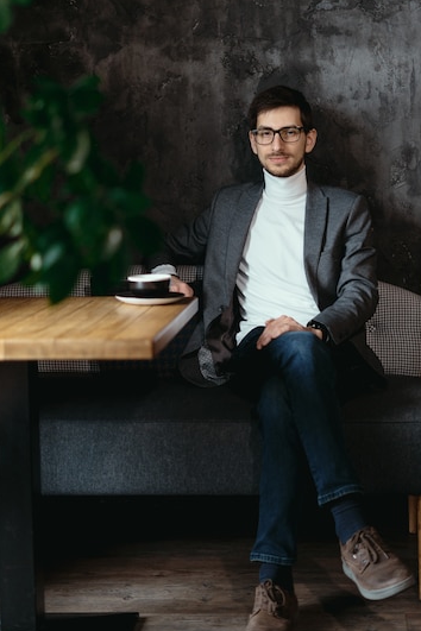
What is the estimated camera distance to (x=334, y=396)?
7.39ft

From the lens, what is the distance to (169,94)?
10.3 ft

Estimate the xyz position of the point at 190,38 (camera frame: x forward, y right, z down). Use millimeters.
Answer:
(3097, -66, -931)

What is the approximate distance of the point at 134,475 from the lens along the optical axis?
7.87ft

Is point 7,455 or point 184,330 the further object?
point 184,330

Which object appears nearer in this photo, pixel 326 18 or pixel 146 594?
pixel 146 594

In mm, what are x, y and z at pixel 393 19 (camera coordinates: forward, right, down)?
(3027, 598, -970)

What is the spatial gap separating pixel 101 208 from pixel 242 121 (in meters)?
2.38

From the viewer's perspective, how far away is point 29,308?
2.17 metres

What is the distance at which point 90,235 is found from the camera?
807 mm

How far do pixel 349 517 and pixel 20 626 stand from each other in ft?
2.62

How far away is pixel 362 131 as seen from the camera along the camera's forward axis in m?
3.09

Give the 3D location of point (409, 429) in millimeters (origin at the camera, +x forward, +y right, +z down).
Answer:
(2373, 514, 294)

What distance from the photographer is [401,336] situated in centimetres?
292

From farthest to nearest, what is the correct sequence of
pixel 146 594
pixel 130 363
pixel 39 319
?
1. pixel 130 363
2. pixel 146 594
3. pixel 39 319

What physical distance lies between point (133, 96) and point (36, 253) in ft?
7.48

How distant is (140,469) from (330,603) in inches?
23.1

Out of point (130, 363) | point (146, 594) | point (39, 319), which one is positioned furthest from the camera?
point (130, 363)

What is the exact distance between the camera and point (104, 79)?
10.3 ft

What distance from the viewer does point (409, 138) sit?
10.1 feet

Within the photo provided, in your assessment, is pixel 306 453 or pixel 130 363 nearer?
pixel 306 453

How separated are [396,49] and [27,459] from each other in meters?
1.88

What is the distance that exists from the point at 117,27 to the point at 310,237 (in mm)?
1032
